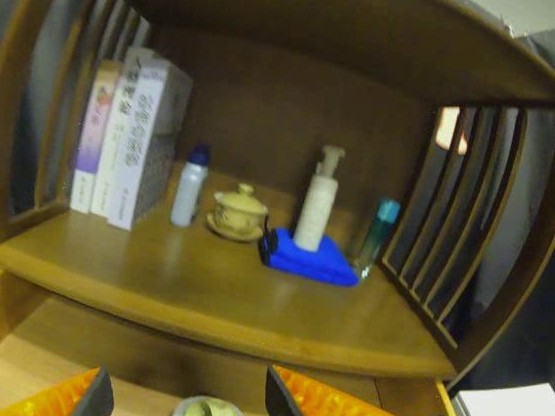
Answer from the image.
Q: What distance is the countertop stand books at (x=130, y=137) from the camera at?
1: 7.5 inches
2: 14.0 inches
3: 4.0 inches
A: 2
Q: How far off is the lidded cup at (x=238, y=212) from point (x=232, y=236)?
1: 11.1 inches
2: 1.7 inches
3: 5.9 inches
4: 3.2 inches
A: 2
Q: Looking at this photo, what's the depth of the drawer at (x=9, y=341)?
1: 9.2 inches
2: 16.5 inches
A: 1
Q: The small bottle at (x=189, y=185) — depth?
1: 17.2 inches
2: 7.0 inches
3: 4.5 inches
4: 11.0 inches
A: 1
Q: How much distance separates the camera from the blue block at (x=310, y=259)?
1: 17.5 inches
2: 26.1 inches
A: 1
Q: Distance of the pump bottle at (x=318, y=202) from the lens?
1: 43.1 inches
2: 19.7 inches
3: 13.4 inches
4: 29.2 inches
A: 2
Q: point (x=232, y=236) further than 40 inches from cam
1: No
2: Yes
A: 1
